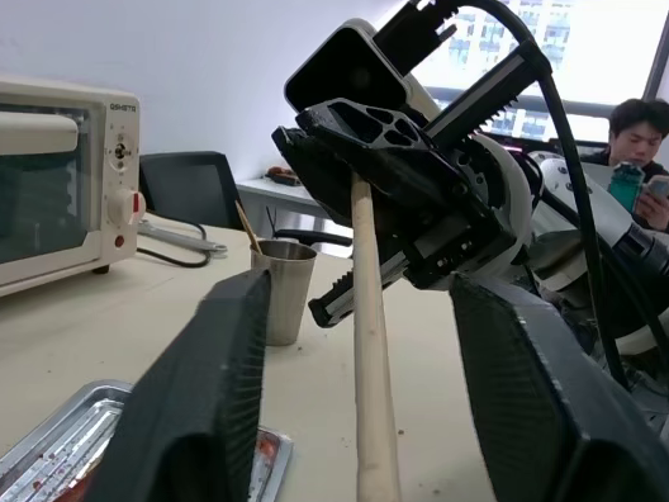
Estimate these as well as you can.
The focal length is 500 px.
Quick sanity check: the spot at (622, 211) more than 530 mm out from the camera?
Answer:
No.
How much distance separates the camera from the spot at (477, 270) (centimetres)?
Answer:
20.1 cm.
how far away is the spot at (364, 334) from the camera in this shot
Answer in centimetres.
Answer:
9.6 cm.
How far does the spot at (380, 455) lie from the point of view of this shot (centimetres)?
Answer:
7.3 cm.
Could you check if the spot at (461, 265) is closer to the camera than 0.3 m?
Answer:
Yes.
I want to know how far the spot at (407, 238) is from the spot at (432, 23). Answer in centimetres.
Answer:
9.1 cm.
